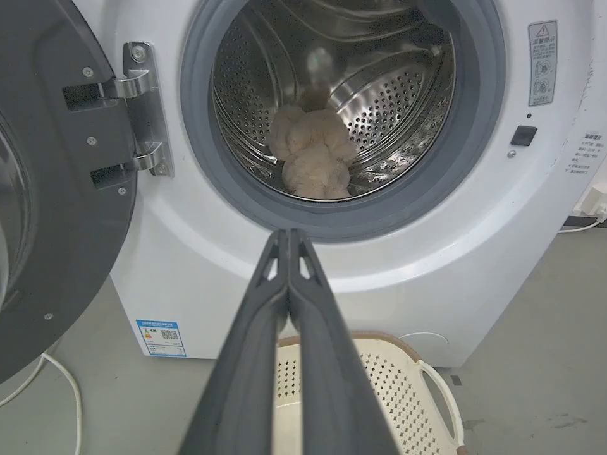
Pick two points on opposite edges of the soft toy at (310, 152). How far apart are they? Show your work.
Actual size ≈ 18.0 cm
Edge pixels: (269, 147), (354, 158)
Size in the image = √((354 − 269)² + (158 − 147)²) = 86 px
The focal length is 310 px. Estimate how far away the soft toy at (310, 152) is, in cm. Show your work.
Depth = focal length × actual size ÷ size in the image = 310 × 18.0 ÷ 86 = 64.9 cm
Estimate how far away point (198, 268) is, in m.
0.44
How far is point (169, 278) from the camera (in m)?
0.45
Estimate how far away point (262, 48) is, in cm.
61.6
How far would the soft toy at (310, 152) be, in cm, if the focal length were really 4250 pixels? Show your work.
Depth = focal length × actual size ÷ size in the image = 4250 × 18.0 ÷ 86 = 889.5 cm
